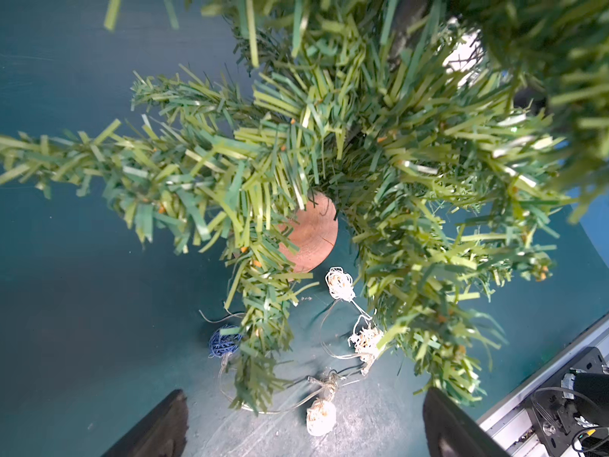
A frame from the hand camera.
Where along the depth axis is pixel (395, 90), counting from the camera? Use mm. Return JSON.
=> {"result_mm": 102}
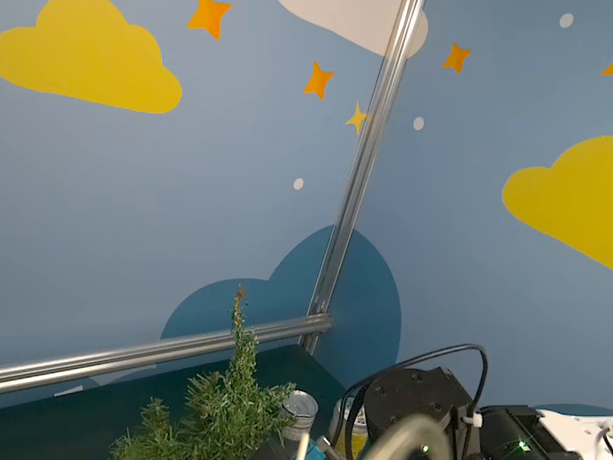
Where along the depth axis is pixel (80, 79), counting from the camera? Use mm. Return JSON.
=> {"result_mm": 683}
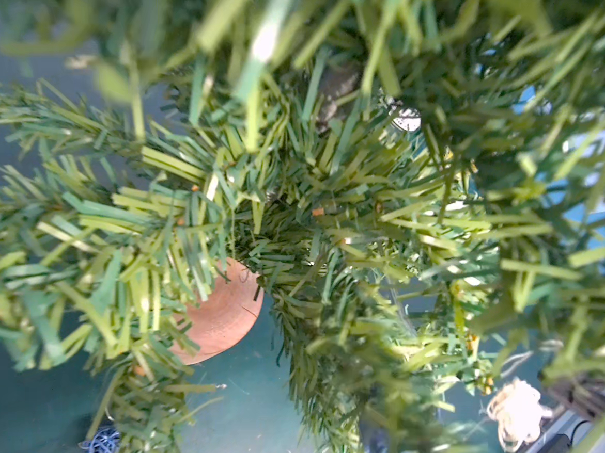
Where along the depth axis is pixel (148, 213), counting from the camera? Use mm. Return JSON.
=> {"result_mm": 96}
